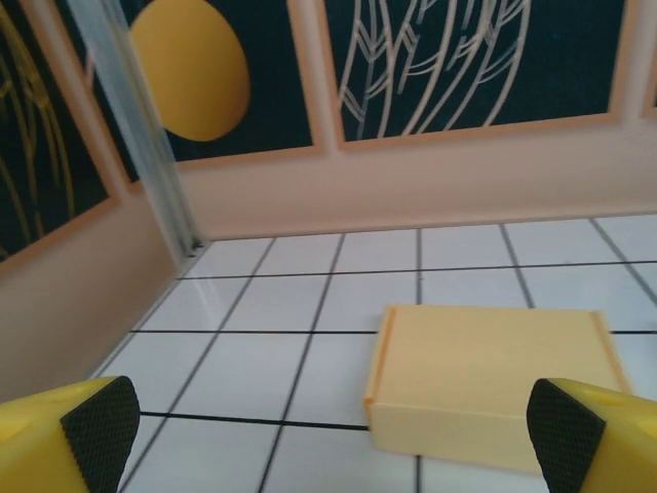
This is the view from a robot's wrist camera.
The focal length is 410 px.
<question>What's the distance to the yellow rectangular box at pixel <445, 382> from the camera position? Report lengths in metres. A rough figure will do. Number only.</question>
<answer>0.26</answer>
